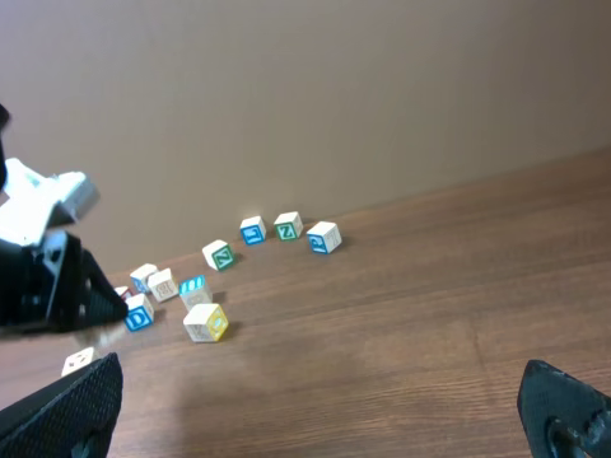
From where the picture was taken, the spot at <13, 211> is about 31.3cm away.
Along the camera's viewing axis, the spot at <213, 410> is 35.4cm out.
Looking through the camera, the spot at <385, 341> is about 36.2cm away.
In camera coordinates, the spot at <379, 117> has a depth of 57.1cm.
